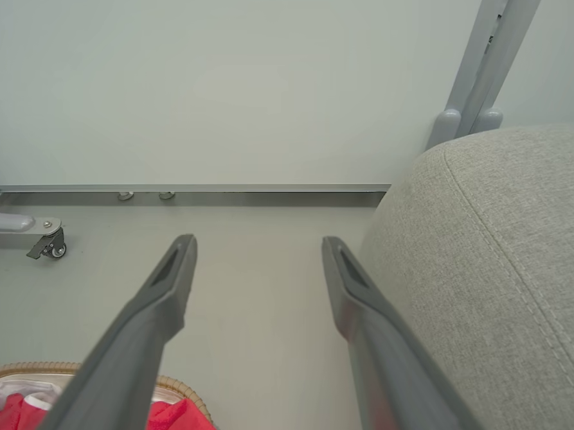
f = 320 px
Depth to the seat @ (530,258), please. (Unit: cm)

Around 20 cm.

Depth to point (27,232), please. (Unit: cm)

Around 55 cm.

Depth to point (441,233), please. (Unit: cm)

Around 25 cm.

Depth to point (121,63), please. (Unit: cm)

Around 48 cm.

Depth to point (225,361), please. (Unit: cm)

Around 46 cm.

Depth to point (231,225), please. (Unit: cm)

Around 67 cm.

